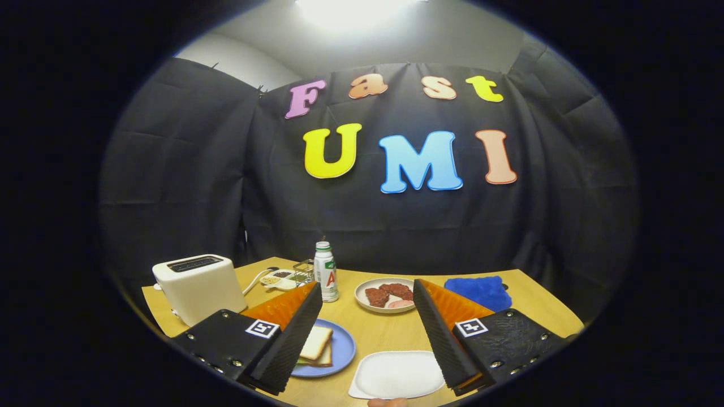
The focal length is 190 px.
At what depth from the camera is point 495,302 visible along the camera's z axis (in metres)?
0.288

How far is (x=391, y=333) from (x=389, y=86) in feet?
3.929

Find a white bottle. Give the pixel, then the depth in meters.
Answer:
[326,272], 0.459 meters

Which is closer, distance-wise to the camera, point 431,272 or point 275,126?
point 431,272

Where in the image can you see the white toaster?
(197,286)

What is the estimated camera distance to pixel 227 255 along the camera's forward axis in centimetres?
84.1

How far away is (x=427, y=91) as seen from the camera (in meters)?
0.757

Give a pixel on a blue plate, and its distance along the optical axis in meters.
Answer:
(345, 347), 0.238 meters

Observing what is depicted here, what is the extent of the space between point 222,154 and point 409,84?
117.6 cm

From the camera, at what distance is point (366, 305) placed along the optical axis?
15.71 inches

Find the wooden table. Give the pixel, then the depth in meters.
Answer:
(374,331), 0.314 meters

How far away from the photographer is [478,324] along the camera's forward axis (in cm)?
6.1

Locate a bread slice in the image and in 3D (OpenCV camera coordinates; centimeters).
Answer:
(317, 341), at (-9.0, 26.4, 23.6)

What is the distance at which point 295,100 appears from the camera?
0.948 metres

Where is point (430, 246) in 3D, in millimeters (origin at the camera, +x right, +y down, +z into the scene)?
(262, 173, 743)

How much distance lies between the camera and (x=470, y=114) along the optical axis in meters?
0.702

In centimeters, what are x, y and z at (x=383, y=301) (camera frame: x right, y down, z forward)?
(3.9, 27.0, 42.9)

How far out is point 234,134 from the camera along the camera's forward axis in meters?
0.858

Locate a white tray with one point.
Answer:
[395,372]

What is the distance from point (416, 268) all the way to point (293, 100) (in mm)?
1349

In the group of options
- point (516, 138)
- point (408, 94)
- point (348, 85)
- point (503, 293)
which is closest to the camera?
point (503, 293)

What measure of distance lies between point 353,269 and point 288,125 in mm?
1009

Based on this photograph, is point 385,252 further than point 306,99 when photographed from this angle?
No
